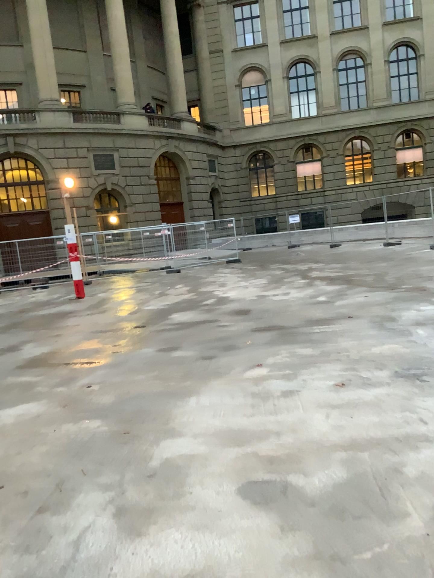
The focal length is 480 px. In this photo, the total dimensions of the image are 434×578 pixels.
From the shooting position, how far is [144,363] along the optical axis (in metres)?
4.93

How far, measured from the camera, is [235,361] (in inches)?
185

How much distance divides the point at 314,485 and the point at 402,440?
665 millimetres

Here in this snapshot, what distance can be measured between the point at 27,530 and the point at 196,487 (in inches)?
31.5

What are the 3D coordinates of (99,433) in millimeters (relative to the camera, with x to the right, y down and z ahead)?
(-772, 1001, 3188)

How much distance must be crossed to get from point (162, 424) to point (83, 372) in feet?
6.06

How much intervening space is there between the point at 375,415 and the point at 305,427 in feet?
1.49

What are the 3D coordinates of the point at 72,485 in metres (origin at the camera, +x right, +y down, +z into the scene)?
(-0.76, 1.07, 2.55)

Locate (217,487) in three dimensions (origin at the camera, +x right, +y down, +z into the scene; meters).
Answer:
(0.01, 1.01, 2.37)

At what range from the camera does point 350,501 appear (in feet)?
7.03

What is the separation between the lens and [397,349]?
4492 millimetres

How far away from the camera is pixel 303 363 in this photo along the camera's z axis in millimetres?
4398

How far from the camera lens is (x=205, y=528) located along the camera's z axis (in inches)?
81.5

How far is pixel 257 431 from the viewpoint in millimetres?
2982

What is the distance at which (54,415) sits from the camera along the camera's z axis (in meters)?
3.63

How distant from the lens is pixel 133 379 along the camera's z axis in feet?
14.5

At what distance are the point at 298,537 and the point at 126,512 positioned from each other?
813mm
